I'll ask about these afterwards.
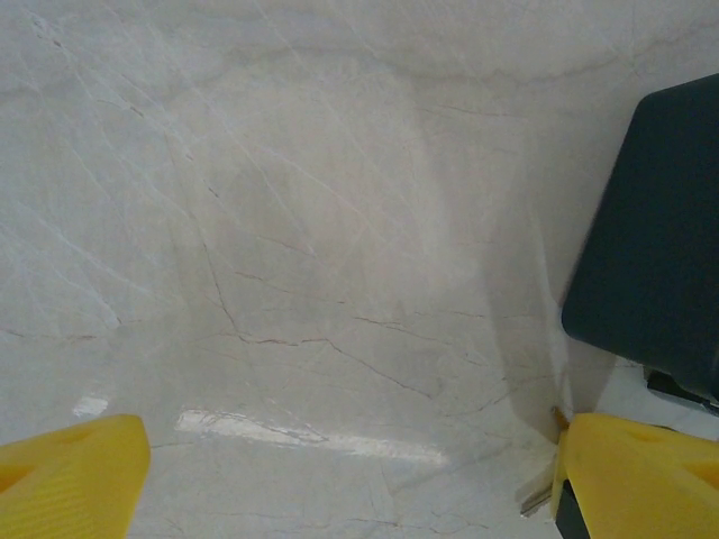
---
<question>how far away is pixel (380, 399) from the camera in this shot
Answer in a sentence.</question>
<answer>Pixel (380, 399) sits 8.0 inches from the camera.</answer>
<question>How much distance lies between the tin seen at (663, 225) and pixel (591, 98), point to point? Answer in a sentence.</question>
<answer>Between the tin seen at (663, 225) and pixel (591, 98), the distance is 2.7 inches.</answer>
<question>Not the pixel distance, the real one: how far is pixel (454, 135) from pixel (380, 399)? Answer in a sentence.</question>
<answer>The straight-line distance between pixel (454, 135) and pixel (380, 399) is 4.8 inches.</answer>
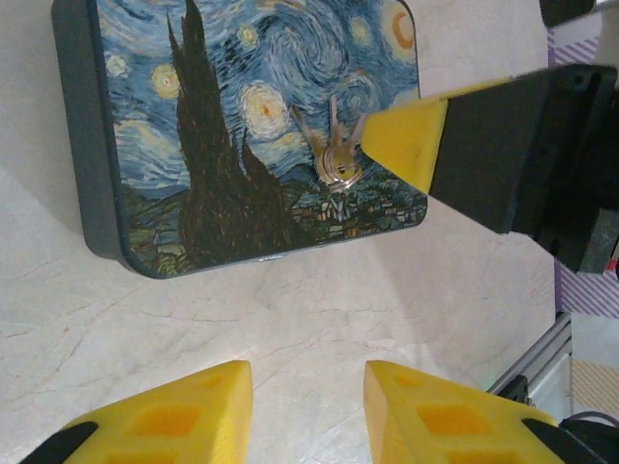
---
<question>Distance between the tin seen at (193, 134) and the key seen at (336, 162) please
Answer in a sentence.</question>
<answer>Measured in 3D, the distance from the tin seen at (193, 134) to the key seen at (336, 162) is 2.8 inches.</answer>
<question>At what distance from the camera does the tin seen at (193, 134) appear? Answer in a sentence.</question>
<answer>The z-distance from the camera to the tin seen at (193, 134) is 5.4 inches.</answer>
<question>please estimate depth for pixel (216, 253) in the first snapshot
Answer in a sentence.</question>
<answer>The z-distance from the camera to pixel (216, 253) in the first snapshot is 6.9 inches.</answer>
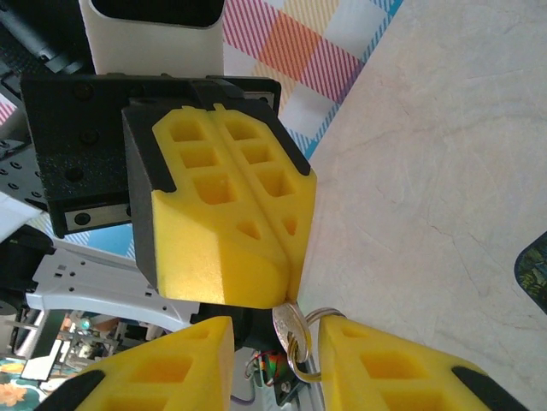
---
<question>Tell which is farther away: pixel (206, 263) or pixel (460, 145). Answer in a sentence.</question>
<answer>Out of pixel (206, 263) and pixel (460, 145), the one further from the camera is pixel (460, 145).</answer>
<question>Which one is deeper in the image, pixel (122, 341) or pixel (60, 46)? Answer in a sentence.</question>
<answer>Of the two, pixel (60, 46) and pixel (122, 341), the farther is pixel (122, 341).</answer>
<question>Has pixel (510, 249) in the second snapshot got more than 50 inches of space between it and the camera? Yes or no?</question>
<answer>No</answer>
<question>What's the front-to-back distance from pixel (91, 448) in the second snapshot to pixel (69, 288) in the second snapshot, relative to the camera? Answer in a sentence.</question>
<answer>Behind pixel (91, 448) in the second snapshot, at a greater camera distance, sits pixel (69, 288) in the second snapshot, by 4.9 inches.</answer>
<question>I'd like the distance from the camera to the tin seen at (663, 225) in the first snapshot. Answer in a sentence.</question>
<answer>The camera sees the tin seen at (663, 225) in the first snapshot at a depth of 6.8 inches.</answer>
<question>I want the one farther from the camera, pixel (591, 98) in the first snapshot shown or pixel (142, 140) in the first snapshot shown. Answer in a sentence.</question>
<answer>Of pixel (591, 98) in the first snapshot shown and pixel (142, 140) in the first snapshot shown, the one farther from the camera is pixel (591, 98) in the first snapshot shown.</answer>
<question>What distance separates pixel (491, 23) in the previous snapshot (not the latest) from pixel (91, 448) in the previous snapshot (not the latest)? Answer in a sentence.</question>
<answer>In the real scene, pixel (491, 23) in the previous snapshot (not the latest) and pixel (91, 448) in the previous snapshot (not the latest) are separated by 20.9 inches, point to point.</answer>
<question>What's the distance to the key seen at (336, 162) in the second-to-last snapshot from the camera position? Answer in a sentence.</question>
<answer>The key seen at (336, 162) in the second-to-last snapshot appears at a camera distance of 7.2 inches.</answer>
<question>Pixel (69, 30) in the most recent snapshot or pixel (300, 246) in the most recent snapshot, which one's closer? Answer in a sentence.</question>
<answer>Comparing pixel (300, 246) in the most recent snapshot and pixel (69, 30) in the most recent snapshot, the smaller distance from the camera belongs to pixel (300, 246) in the most recent snapshot.</answer>
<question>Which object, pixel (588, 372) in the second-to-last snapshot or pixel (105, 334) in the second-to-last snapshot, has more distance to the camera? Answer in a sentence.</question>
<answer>Seen from the camera, of pixel (588, 372) in the second-to-last snapshot and pixel (105, 334) in the second-to-last snapshot the further one is pixel (588, 372) in the second-to-last snapshot.</answer>
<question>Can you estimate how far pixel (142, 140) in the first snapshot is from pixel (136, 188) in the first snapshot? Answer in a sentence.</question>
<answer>In the real scene, pixel (136, 188) in the first snapshot and pixel (142, 140) in the first snapshot are separated by 0.7 inches, point to point.</answer>
